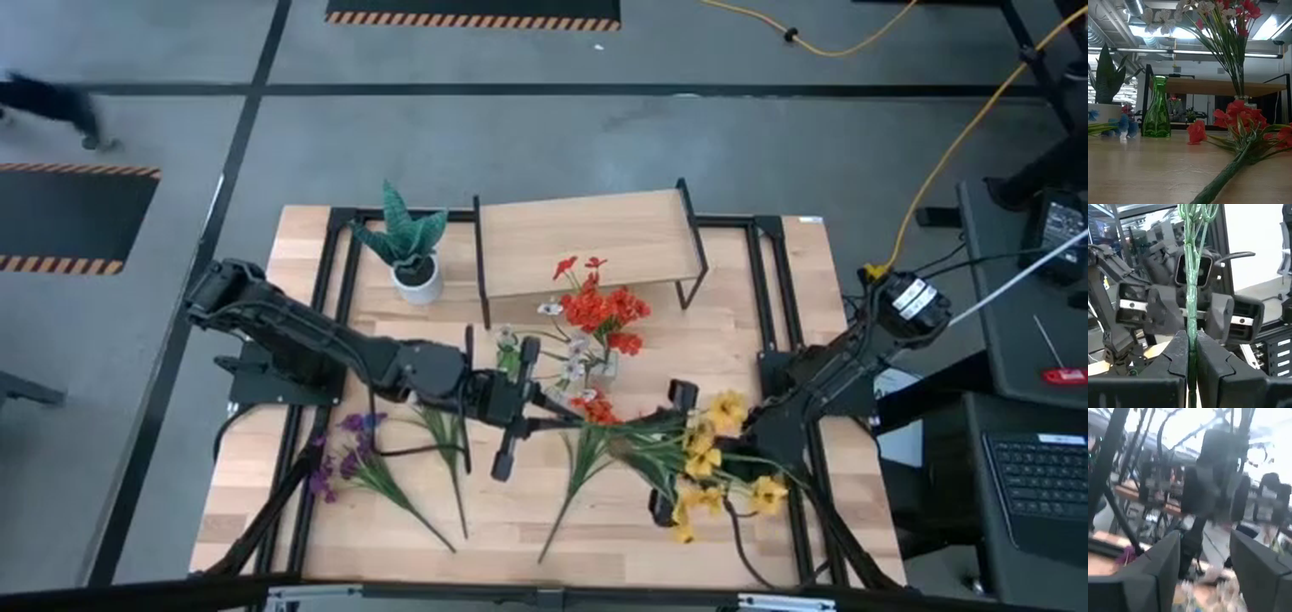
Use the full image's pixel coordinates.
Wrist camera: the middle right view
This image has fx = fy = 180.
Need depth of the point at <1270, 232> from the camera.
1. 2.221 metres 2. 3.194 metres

2.

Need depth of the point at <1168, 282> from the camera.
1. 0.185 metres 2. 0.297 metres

2.

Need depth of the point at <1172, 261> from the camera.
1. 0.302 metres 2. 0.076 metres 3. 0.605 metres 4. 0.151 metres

1.

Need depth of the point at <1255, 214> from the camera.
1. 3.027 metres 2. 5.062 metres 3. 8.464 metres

1.

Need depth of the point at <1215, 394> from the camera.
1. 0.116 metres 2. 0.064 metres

2.

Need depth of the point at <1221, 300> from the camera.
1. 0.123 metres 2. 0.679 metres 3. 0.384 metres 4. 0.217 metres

4.

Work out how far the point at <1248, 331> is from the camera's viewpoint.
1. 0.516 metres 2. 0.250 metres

2.

